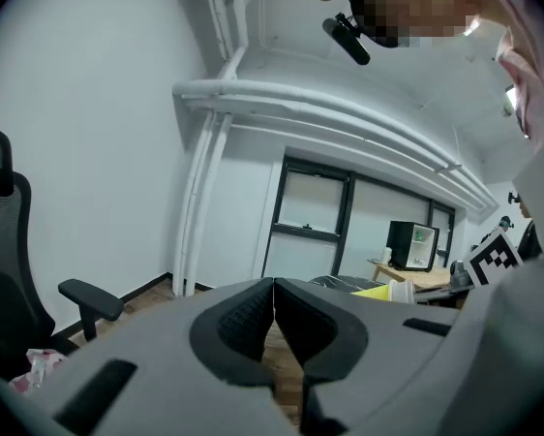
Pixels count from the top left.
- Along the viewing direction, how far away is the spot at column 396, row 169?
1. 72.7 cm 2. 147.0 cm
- 2
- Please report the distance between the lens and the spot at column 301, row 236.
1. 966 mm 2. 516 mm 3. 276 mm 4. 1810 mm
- 4
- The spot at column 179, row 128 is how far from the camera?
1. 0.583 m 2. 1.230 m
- 2
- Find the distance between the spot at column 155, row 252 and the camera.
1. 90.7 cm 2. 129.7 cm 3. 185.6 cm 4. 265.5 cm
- 2
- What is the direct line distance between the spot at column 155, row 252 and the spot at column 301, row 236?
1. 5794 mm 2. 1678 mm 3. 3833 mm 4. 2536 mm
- 2
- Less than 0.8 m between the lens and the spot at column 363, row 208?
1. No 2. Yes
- 1
